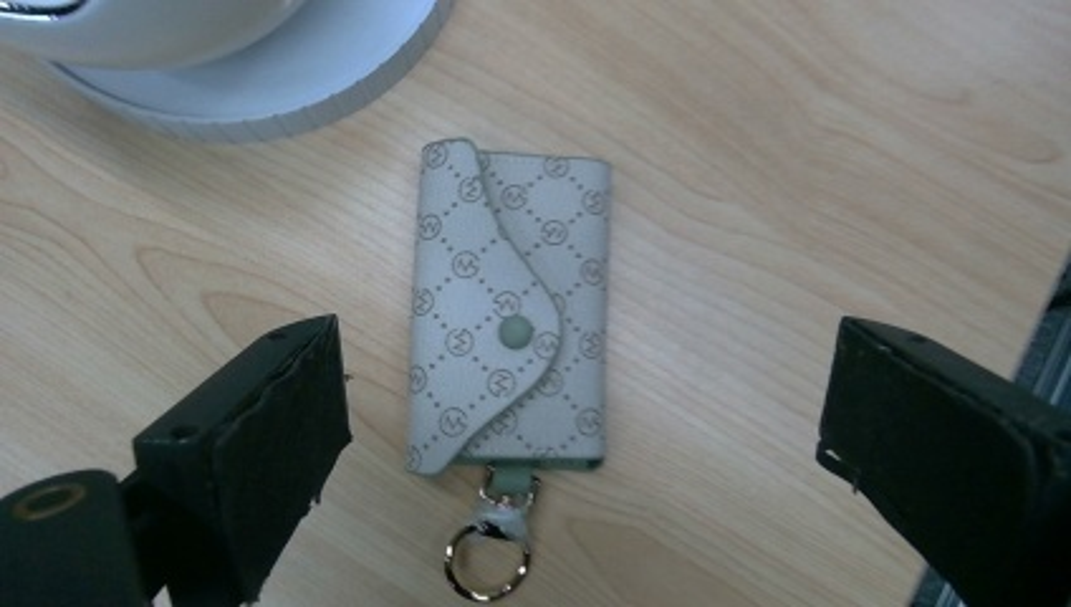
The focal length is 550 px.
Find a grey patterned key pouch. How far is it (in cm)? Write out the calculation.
Location: (506, 390)
Endpoints: (413, 368), (602, 374)
Size in the image = sqrt((602 - 413)**2 + (374 - 368)**2) = 189 px
Actual size ~ 6.0 cm
Distance from the camera = focal length * actual size / size in the image = 550 * 6.0 / 189 = 17.5 cm
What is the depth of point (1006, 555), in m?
0.061
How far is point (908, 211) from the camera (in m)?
0.213
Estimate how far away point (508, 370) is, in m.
0.169
